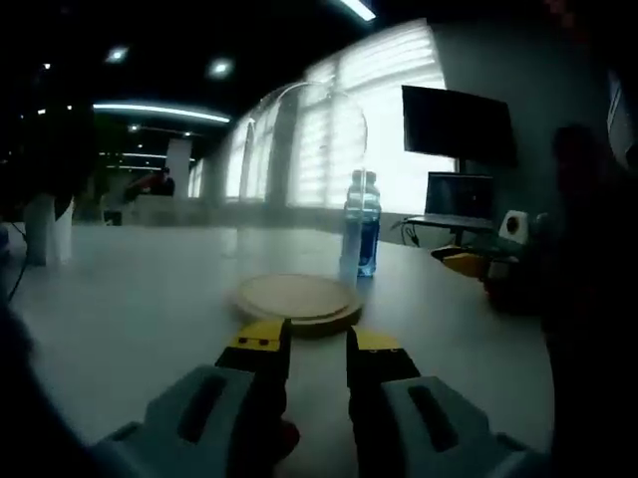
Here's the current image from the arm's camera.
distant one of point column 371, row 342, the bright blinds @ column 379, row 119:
bright blinds @ column 379, row 119
